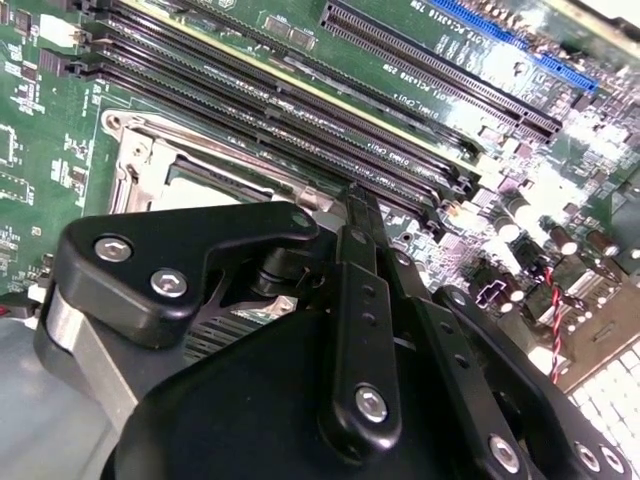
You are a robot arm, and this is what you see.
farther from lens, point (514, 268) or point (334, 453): point (514, 268)
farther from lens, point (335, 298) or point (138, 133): point (138, 133)
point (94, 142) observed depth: 6.1 inches
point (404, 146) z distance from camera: 5.8 inches
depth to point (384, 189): 6.2 inches
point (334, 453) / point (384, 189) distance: 4.4 inches
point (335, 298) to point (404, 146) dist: 3.1 inches
